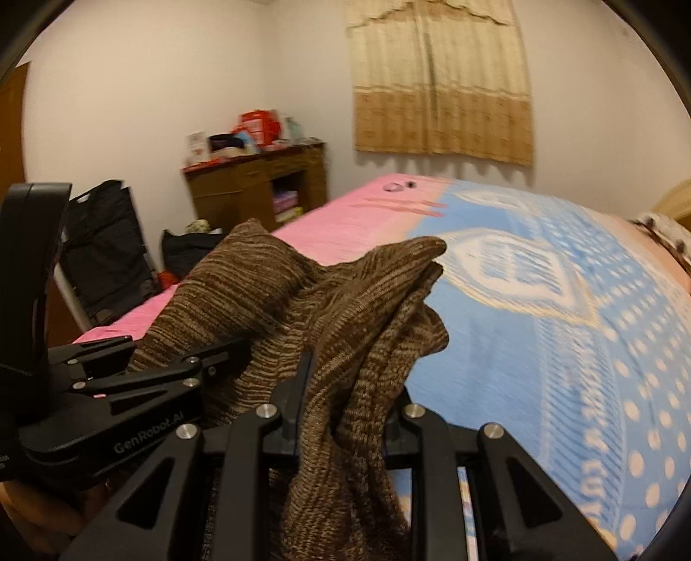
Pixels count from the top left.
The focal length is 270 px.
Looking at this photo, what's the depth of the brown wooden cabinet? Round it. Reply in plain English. That's 1.6 m.
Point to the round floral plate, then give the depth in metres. I can't tell, because I don't see any round floral plate.
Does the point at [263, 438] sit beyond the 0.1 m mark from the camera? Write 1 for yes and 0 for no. 0
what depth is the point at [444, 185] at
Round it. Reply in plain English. The depth is 1.0 m.
